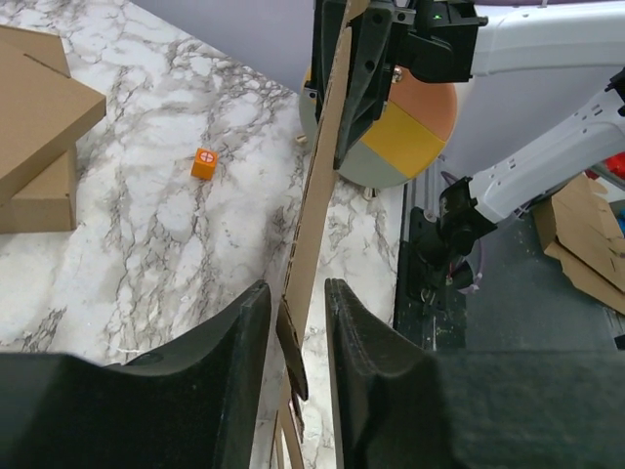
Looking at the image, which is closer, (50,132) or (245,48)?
(50,132)

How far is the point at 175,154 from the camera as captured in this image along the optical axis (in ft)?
1.786

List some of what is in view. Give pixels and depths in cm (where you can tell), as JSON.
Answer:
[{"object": "small orange cube", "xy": [203, 162], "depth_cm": 52.1}, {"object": "cardboard", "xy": [317, 196]}]

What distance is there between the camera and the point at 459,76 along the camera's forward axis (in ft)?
1.248

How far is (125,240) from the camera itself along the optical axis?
443 millimetres

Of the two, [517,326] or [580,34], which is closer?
[580,34]

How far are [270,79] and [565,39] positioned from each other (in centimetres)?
52.3

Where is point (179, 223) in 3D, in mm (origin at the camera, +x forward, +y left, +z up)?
(487, 175, 21)

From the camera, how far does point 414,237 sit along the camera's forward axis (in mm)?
661

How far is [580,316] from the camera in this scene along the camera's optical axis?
2.489ft

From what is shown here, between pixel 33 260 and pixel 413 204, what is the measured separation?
23.12 inches

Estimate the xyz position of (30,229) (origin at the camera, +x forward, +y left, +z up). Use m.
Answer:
(0.397, 0.300, 0.011)

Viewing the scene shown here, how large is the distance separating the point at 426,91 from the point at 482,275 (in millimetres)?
359

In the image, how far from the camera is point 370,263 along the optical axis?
59.4 centimetres

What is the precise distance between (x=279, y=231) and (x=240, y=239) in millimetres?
63

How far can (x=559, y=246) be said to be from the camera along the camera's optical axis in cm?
80.7

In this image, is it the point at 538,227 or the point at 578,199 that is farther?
the point at 578,199

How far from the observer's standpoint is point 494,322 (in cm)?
63.9
